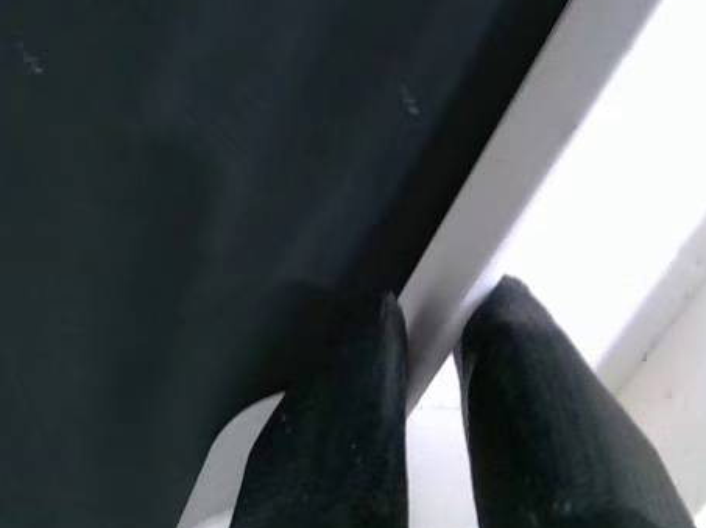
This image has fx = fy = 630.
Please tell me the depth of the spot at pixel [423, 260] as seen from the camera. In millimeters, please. approx. 116 millimeters
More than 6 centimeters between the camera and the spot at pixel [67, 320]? yes
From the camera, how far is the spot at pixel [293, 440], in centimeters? approx. 6.7 centimeters
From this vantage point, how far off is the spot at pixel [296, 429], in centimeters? approx. 6.8 centimeters
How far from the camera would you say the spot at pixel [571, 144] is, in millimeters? approx. 85 millimeters
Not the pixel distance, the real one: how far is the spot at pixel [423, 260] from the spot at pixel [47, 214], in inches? approx. 3.0 inches
